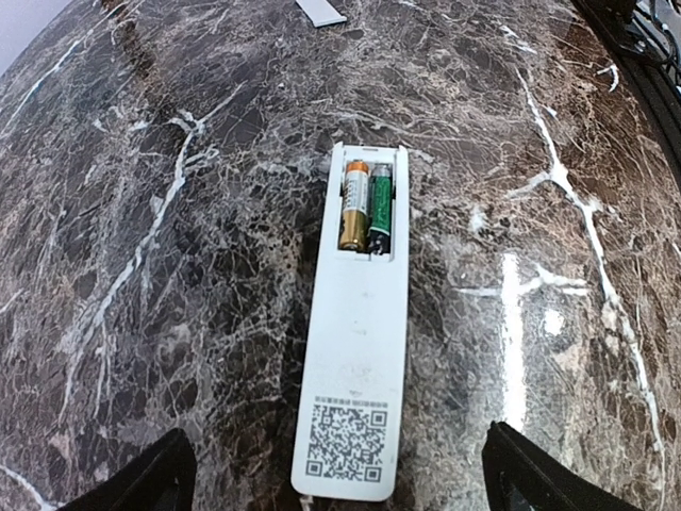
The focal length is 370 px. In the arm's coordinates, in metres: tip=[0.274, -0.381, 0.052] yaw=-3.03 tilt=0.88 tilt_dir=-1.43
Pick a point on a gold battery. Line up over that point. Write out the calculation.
Gold battery: at (355, 183)
Going straight down, the gripper lands at: (342, 446)
Offset right in the image ~ 0.008 m
Offset up in the image ~ 0.106 m
Image right, in the arm's axes = (cos(yaw), sin(yaw)) = (cos(-3.03), sin(-3.03)) = (-0.994, -0.111)
Image up, in the arm's axes = (-sin(yaw), cos(yaw)) = (0.111, -0.994)
Move = offset right * image right + offset up * image up = 0.008 * (-0.994, -0.111) + 0.106 * (0.111, -0.994) = (0.004, -0.106) m
New position = tip + move = (0.274, -0.381) + (0.004, -0.106) = (0.278, -0.487) m
Length of the move = sqrt(0.004**2 + (-0.106)**2) = 0.106 m
Lined up to begin with (within 0.02 m)? 0.106 >= 0.02, so no
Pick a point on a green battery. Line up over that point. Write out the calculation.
Green battery: at (381, 175)
Going straight down, the gripper lands at: (342, 446)
Offset right in the image ~ 0.019 m
Offset up in the image ~ 0.111 m
Image right, in the arm's axes = (cos(yaw), sin(yaw)) = (cos(-3.03), sin(-3.03)) = (-0.994, -0.111)
Image up, in the arm's axes = (-sin(yaw), cos(yaw)) = (0.111, -0.994)
Move = offset right * image right + offset up * image up = 0.019 * (-0.994, -0.111) + 0.111 * (0.111, -0.994) = (-0.007, -0.112) m
New position = tip + move = (0.274, -0.381) + (-0.007, -0.112) = (0.267, -0.493) m
Length of the move = sqrt((-0.007)**2 + (-0.112)**2) = 0.112 m
Lined up to begin with (within 0.02 m)? 0.112 >= 0.02, so no
